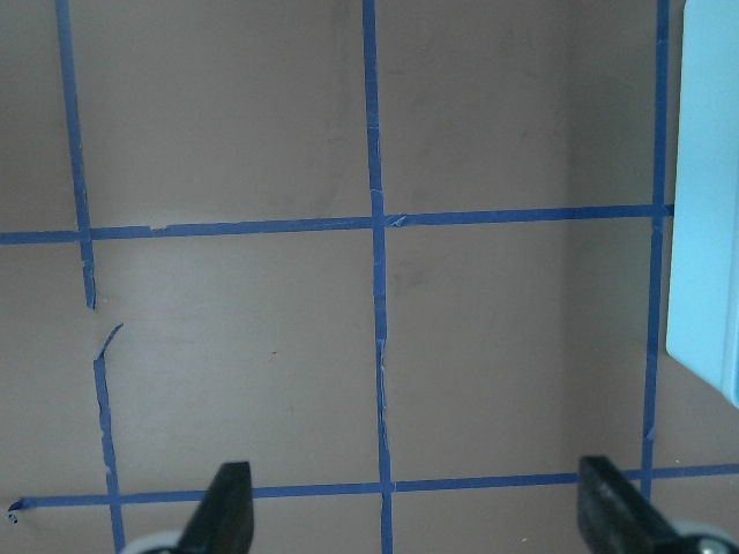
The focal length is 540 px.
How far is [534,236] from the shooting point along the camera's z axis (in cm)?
45.8

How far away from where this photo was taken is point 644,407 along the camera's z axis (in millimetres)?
484

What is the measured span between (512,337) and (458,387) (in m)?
0.064

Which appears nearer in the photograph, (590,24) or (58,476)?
(590,24)

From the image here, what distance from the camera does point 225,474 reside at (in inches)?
5.37

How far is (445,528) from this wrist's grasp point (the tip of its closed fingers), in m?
0.386

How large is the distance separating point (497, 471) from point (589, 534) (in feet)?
1.231

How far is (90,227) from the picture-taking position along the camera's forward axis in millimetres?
450

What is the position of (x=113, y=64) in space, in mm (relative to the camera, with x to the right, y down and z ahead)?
(-207, -171, 430)

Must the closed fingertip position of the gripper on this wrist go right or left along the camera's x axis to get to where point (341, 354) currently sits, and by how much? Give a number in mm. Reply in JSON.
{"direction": "left", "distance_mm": 39}

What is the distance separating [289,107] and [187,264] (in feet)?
0.514

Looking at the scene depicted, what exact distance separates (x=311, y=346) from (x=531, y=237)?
21.2 centimetres

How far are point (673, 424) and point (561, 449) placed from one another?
0.342 feet

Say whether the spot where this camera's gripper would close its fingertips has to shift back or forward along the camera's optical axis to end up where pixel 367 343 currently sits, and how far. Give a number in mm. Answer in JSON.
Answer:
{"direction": "forward", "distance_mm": 310}

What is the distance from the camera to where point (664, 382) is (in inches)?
18.91

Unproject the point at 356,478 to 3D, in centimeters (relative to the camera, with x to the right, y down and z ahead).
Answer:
(-1.4, 18.4, 49.0)

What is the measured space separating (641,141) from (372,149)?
0.224m

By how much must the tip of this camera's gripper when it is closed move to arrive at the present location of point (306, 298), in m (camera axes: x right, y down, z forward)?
(-0.068, -0.039, 0.303)

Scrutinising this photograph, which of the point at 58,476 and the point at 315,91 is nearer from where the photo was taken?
the point at 315,91

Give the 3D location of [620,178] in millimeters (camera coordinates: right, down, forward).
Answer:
(209, -83, 451)

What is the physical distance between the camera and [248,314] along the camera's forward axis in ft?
1.523

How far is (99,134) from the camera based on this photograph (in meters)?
0.438

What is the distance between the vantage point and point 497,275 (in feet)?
1.517

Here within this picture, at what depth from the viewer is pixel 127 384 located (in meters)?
0.472
